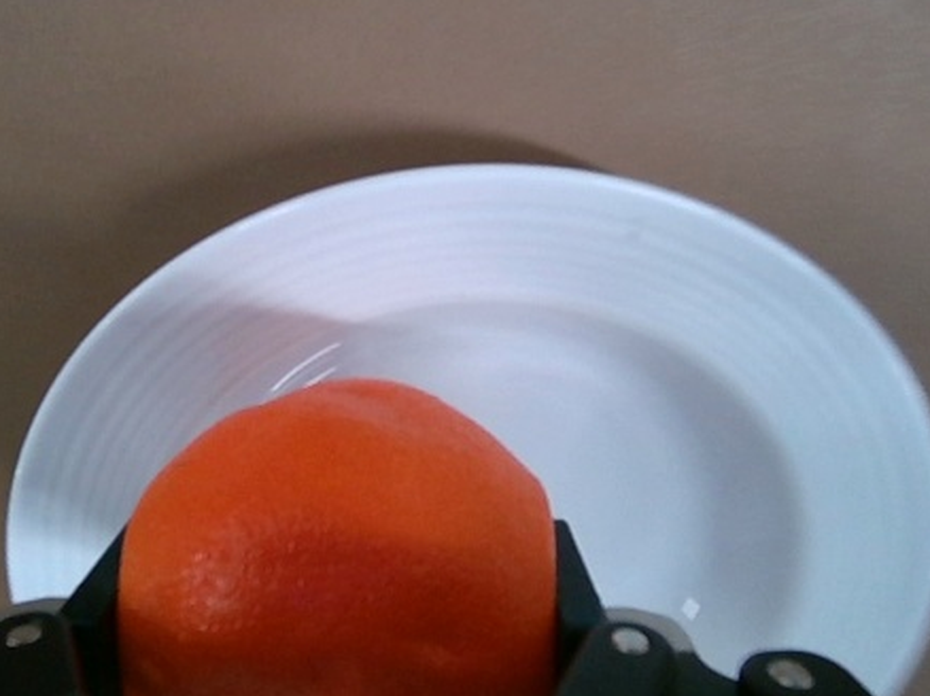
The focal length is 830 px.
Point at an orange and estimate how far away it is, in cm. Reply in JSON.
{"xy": [336, 601], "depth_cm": 11.4}
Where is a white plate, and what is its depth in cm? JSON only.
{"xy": [731, 440], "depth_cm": 19.5}
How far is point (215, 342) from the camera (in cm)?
17.6
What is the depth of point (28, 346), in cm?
20.3
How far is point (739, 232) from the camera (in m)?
0.163
